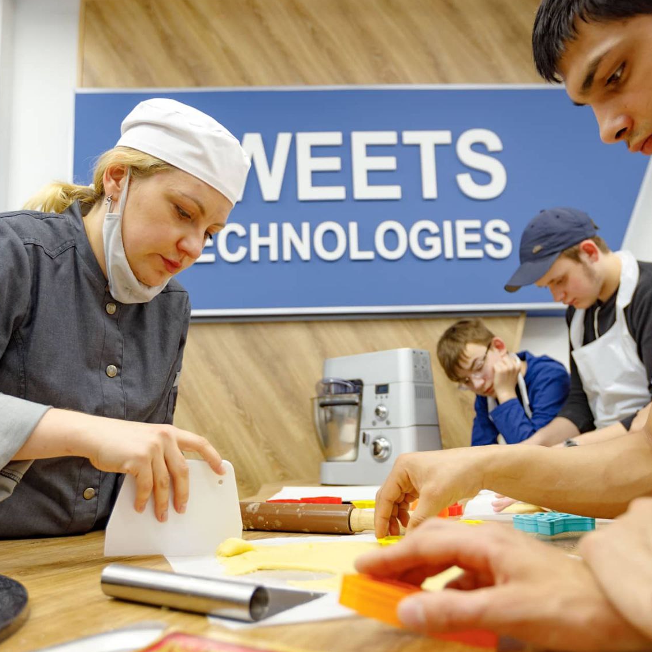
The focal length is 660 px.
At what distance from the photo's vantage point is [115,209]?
43.6 inches

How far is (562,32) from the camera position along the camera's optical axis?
89 cm

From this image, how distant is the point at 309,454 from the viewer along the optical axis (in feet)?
7.86

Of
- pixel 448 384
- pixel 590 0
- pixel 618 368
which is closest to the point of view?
pixel 590 0

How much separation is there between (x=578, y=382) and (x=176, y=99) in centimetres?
177

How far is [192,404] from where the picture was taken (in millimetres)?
2391

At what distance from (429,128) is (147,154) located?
67.0 inches

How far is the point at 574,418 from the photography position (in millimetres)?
2100

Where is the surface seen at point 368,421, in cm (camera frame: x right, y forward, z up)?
(13, 208, -30)

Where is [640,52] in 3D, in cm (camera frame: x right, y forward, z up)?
(39, 84, 34)

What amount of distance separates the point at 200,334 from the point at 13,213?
143cm

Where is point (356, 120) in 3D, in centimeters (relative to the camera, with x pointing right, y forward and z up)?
(12, 255, 79)

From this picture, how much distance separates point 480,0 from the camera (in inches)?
105

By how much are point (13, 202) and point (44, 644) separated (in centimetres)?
241

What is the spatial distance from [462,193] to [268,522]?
1.83 meters

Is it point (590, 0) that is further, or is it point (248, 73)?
point (248, 73)

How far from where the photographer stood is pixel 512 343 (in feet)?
8.08

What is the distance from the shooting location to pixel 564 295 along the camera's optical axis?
207 centimetres

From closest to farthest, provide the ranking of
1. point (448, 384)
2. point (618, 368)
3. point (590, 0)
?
1. point (590, 0)
2. point (618, 368)
3. point (448, 384)

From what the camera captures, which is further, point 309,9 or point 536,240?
point 309,9

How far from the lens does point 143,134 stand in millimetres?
1087

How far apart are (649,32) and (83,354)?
35.6 inches
